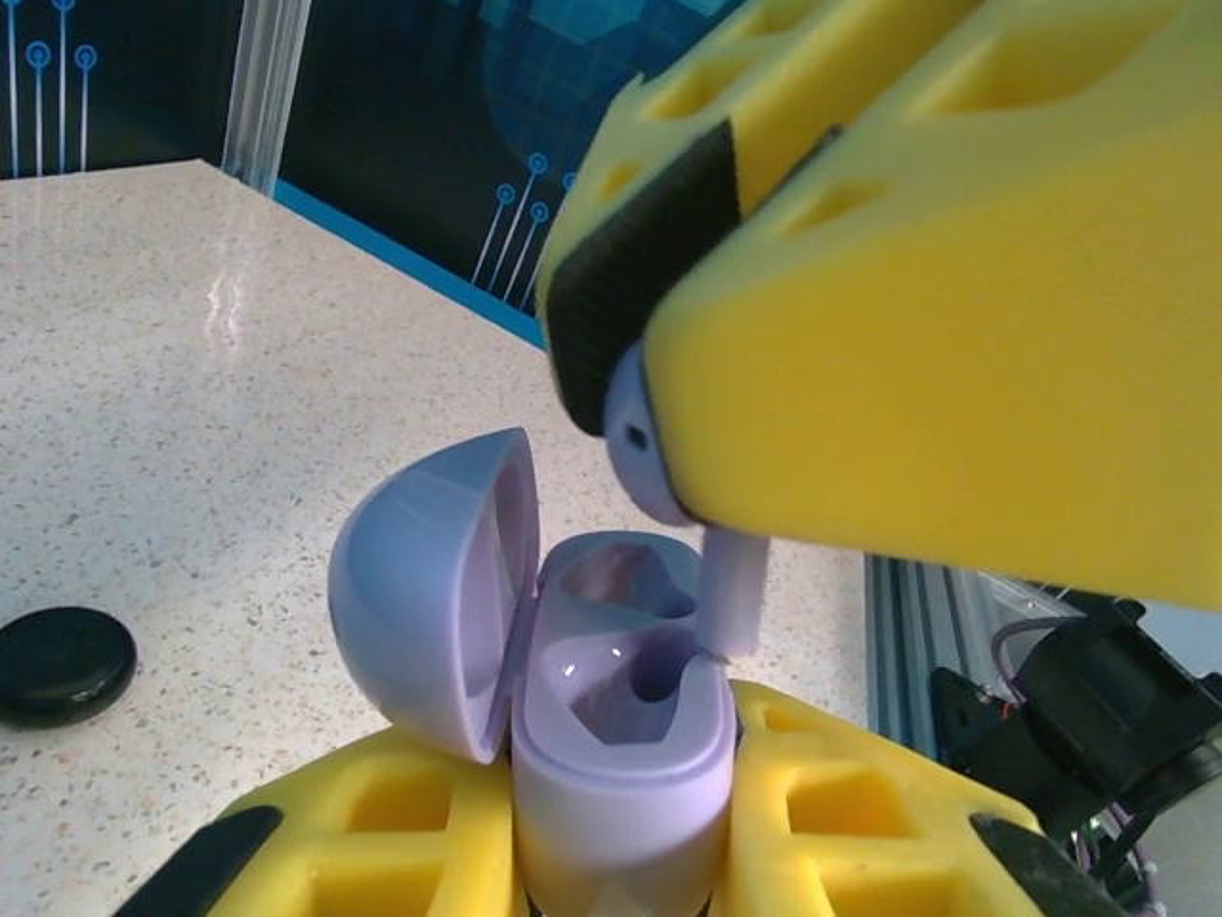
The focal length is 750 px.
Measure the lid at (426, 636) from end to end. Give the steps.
Actual size ≈ 2.8 cm
Edges: (417, 738), (444, 449)
Size in pixels = √((444 - 417)² + (738 - 449)²) = 290 px
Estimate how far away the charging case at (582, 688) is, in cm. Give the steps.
Actual size ≈ 4.6 cm
Edges: (405, 470), (721, 858)
Size in pixels = √((721 - 405)² + (858 - 470)²) = 500 px
Distance = focal length × actual size / size in pixels = 750 × 4.6 / 500 = 6.9 cm
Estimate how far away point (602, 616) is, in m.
0.075
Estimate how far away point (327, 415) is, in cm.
47.8
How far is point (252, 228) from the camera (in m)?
0.631
